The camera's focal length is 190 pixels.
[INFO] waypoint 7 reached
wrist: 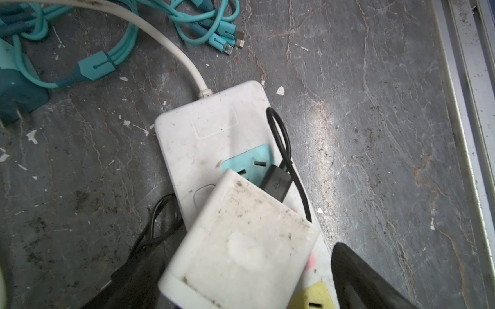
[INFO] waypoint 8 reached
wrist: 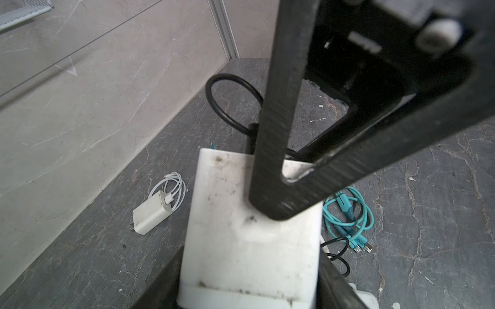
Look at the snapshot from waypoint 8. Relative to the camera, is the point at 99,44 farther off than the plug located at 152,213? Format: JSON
{"answer": true}
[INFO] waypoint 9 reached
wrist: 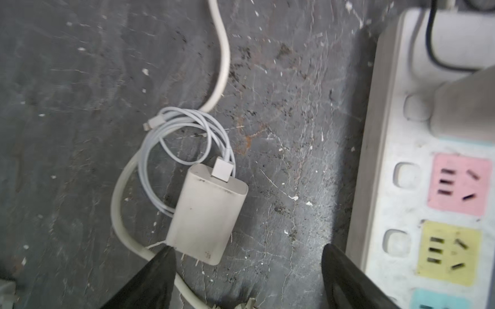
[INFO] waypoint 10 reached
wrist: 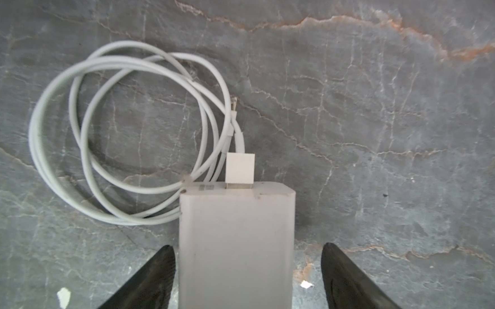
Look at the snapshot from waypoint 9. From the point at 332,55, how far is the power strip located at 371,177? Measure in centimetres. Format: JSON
{"answer_cm": 9.6}
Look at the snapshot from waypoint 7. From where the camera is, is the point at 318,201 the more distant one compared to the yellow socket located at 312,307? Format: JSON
{"answer": true}
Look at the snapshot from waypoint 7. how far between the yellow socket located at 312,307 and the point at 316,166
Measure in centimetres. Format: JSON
{"answer_cm": 8.8}
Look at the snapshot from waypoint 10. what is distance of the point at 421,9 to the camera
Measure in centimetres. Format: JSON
{"answer_cm": 11.2}
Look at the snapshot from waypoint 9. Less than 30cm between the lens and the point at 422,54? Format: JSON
{"answer": true}
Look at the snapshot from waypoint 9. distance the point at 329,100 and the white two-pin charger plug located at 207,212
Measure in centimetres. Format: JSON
{"answer_cm": 12.9}
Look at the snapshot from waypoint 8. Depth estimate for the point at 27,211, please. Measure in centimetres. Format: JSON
{"answer_cm": 37.9}
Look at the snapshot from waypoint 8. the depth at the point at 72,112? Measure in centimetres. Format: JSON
{"answer_cm": 39.7}
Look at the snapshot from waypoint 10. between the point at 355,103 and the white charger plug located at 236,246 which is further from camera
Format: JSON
{"answer": "point at 355,103"}
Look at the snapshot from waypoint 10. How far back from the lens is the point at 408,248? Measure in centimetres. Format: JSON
{"answer_cm": 11.6}
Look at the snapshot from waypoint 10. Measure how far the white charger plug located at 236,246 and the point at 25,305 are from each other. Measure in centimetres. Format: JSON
{"answer_cm": 11.7}
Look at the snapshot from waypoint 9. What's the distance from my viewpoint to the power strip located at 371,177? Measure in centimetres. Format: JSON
{"answer_cm": 13.2}
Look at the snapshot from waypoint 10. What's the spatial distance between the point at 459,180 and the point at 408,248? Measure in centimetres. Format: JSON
{"answer_cm": 5.2}
